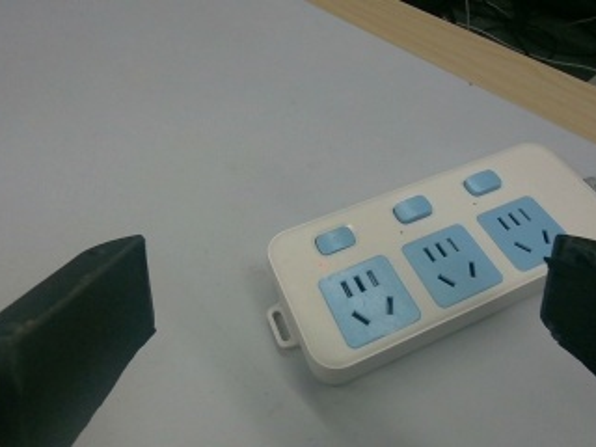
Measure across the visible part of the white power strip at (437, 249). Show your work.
True size ≈ 17.4 cm
Edges: (270, 326), (585, 183)
Size in pixels = √((585 - 270)² + (326 - 183)²) = 346 px
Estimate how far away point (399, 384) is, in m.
0.18
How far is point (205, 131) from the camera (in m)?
0.28
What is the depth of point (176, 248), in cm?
22.3
